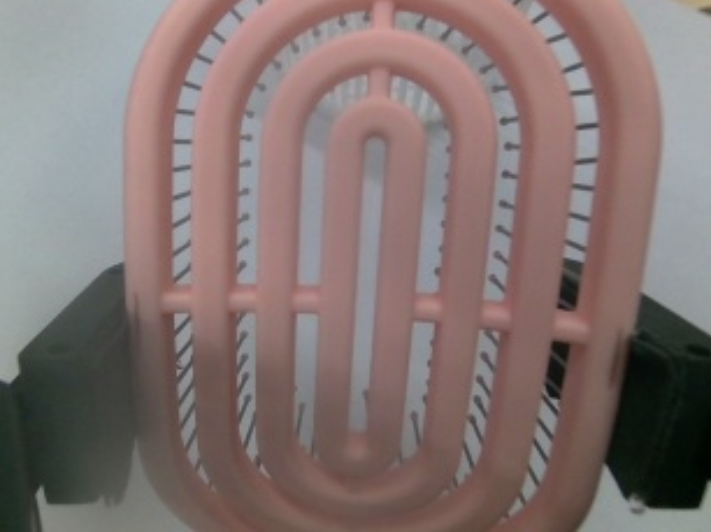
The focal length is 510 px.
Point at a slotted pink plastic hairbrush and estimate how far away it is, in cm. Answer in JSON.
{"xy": [396, 124], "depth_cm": 7.2}
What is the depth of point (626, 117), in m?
0.07
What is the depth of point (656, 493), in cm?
6.9
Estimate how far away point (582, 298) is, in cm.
7.5
